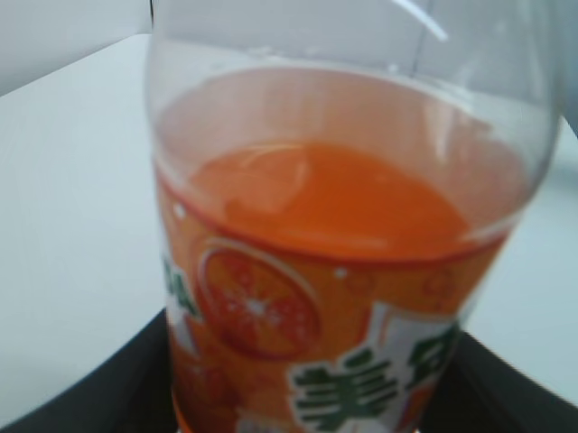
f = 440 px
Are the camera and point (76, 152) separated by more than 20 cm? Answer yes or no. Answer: Yes.
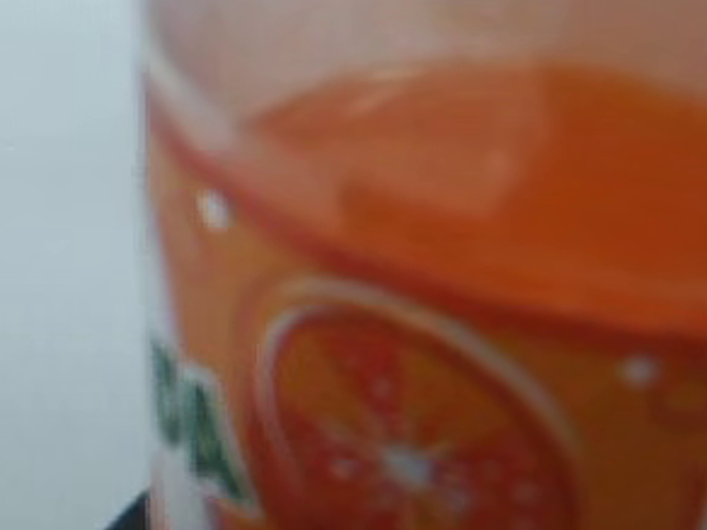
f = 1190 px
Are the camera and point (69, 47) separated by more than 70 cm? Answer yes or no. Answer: No.
